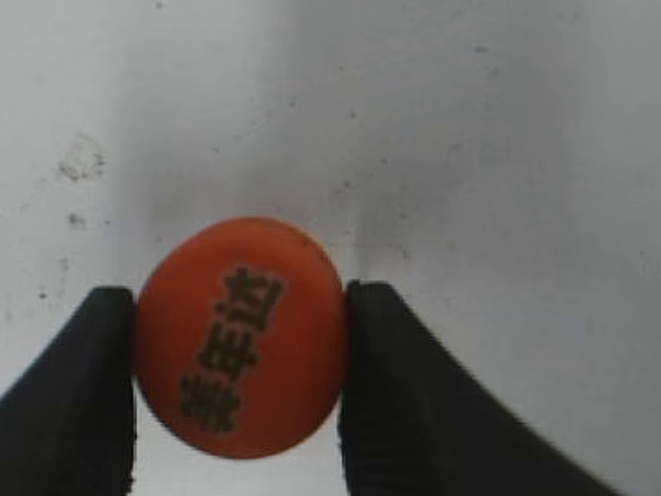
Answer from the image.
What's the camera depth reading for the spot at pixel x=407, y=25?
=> 13.6 cm.
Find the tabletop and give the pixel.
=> x=83, y=156
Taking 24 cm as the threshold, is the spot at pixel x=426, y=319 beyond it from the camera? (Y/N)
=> N.
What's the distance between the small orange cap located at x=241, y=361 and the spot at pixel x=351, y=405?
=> 1.7 cm.
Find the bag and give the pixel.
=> No bag in view.
